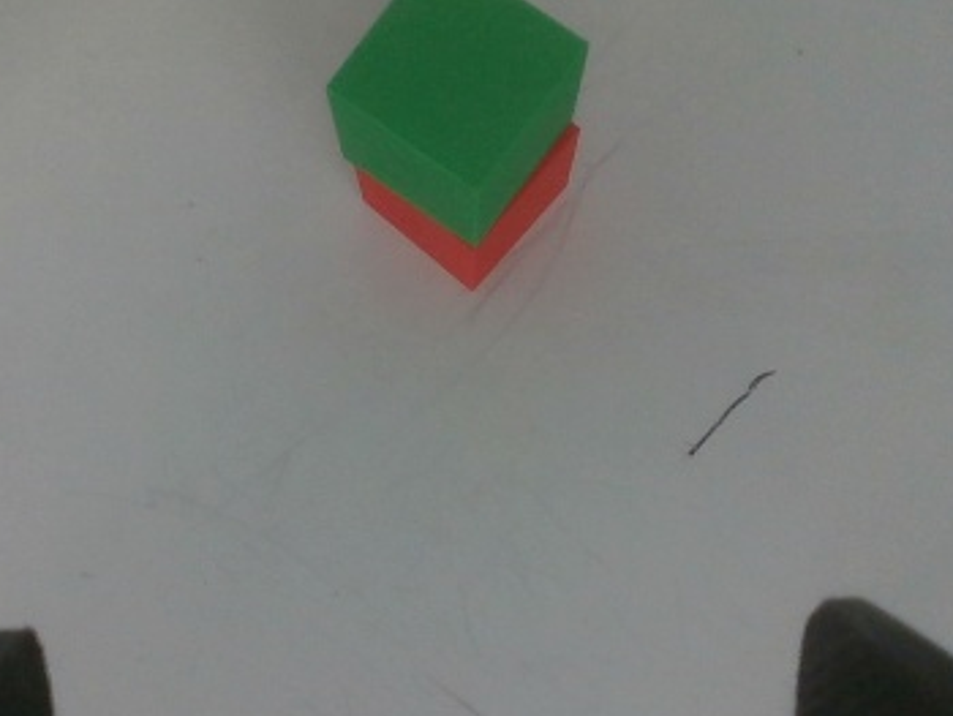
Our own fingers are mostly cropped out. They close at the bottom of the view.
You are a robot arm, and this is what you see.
Counting only the direction the gripper points, the green cube is ahead of the jaw tips by 0.219 m.
The horizontal and vertical correction to target the green cube is 0.012 m right and 0.030 m up.
